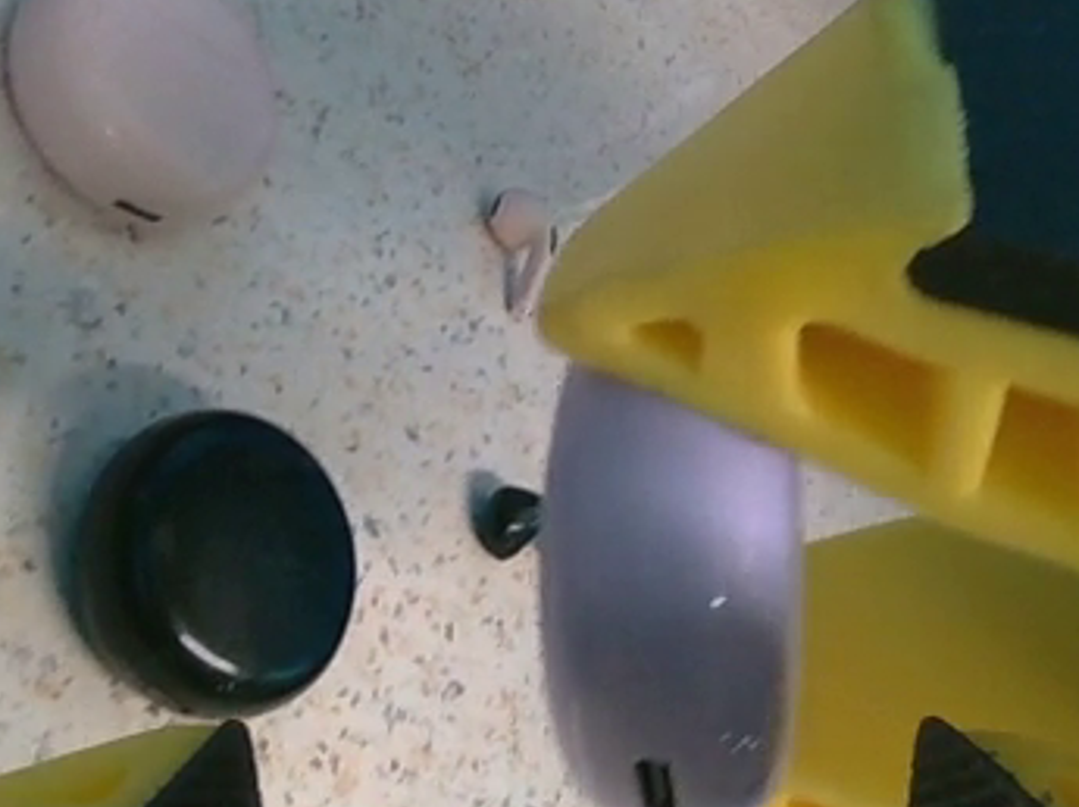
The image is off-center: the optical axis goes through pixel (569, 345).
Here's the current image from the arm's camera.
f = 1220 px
Relative to the camera, where is the black earbud? Axes are x forward, y right, z down; units are millimetres.
(267, -14, 39)
